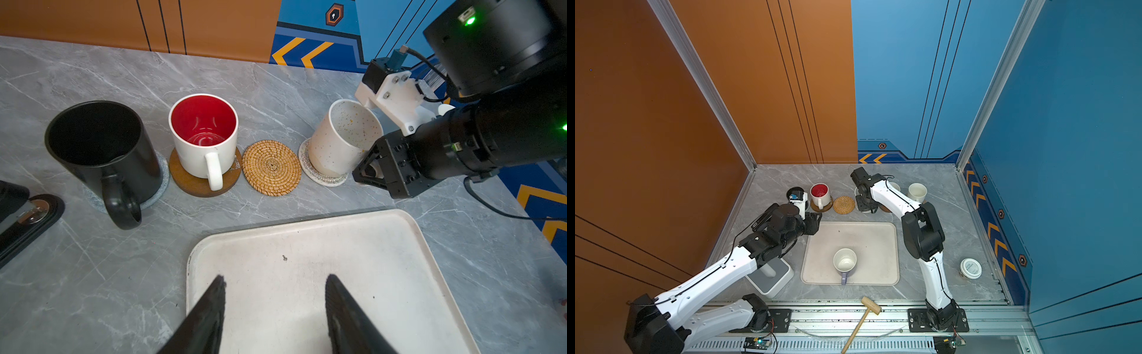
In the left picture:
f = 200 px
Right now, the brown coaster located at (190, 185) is 9.3 in from the gripper tips.
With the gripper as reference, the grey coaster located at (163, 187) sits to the left.
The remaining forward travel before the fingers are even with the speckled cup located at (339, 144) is 7.9 in.
